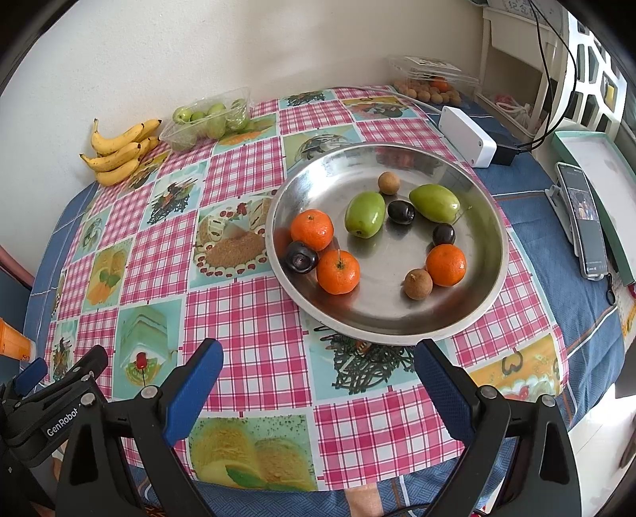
1. What's the distance between the surface at (402, 221) and the surface at (263, 286), in mm? Tell me briefly.
Best guess: 149 mm.
2. What's the distance between the surface at (410, 453) and the surface at (203, 357), in mm? Tell me briefly.
Best guess: 166 mm.
3. What's the distance between the surface at (474, 257) and the surface at (203, 284), in mm? Tell me briefly.
Best guess: 279 mm.
4. How far does the surface at (402, 221) lie from the point of view of this shot, in mm? Tell me briefly.
Looks like 226 mm.
5. How much distance separates the camera from the surface at (203, 357), in mm? Tell me briefly.
88 mm, roughly.
6. Depth of the surface at (203, 284) from the viewer, in mm? Tell me briefly.
It's 242 mm away.
